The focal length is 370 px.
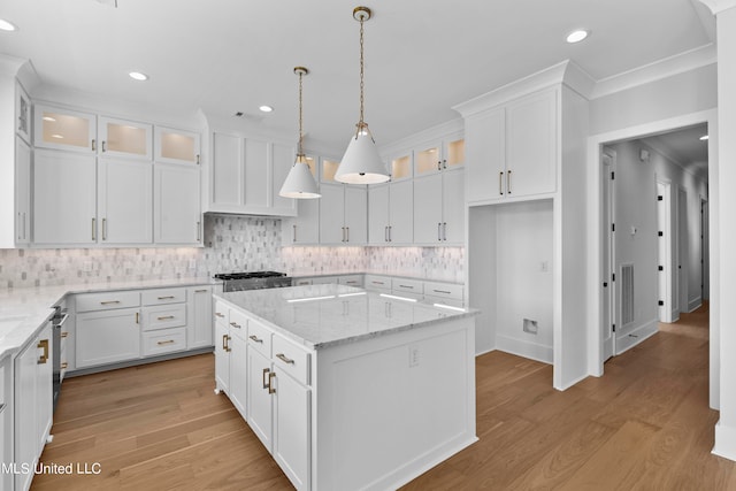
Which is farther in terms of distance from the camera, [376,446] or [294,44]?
[294,44]

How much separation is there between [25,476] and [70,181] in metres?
2.81

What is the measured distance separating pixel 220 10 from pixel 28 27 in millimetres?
1359

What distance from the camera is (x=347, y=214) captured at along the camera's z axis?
558 centimetres

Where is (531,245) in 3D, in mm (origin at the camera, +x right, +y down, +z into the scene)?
(1755, 0, 3924)

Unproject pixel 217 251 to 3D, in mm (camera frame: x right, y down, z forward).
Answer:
(-1923, 74, 4695)

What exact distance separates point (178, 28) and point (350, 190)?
336cm

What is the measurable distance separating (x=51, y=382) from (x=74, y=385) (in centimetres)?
108

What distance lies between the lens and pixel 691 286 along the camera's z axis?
6.53 metres

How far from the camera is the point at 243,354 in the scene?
2463 millimetres

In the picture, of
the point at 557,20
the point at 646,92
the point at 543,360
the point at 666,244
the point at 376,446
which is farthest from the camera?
the point at 666,244

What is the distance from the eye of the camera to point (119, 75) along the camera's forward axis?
3146mm

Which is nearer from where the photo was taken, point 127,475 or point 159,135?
point 127,475

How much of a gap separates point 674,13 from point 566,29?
0.62 meters

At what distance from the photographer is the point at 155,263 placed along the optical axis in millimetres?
4293

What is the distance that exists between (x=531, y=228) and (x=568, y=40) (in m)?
1.84

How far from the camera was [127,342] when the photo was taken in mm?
3678

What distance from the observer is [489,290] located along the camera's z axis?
13.7 ft

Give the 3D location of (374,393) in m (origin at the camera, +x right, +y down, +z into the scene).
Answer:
(0.03, 0.74, 1.83)

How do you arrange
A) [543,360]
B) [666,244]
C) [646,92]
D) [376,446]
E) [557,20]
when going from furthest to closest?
1. [666,244]
2. [543,360]
3. [646,92]
4. [557,20]
5. [376,446]

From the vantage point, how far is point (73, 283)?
3848 mm

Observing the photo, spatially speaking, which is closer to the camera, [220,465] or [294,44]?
[220,465]

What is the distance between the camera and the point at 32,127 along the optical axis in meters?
3.38
